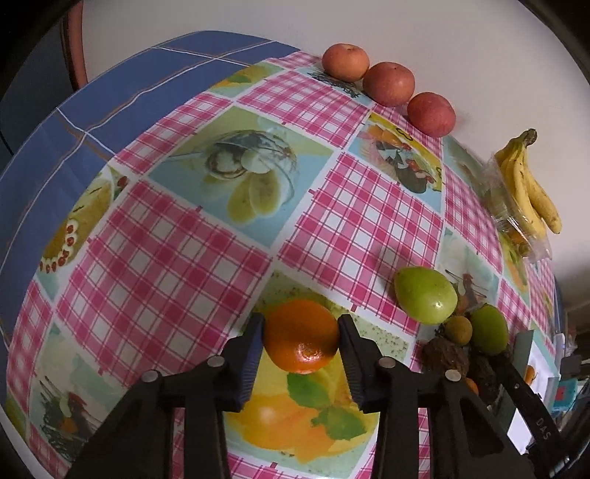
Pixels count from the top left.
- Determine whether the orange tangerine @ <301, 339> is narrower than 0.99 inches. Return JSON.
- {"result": false}
